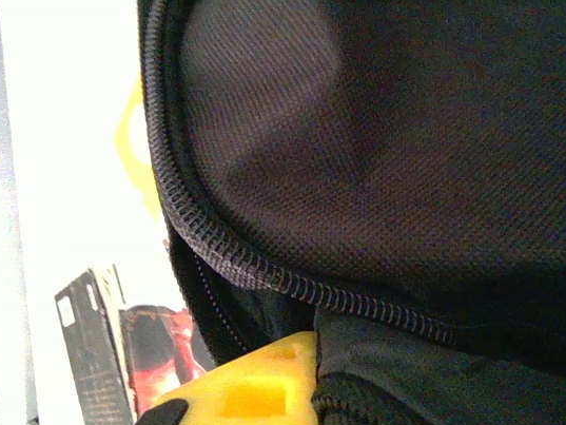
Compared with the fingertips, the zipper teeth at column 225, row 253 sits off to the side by 2.0 centimetres left.
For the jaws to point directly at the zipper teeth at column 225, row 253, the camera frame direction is up.
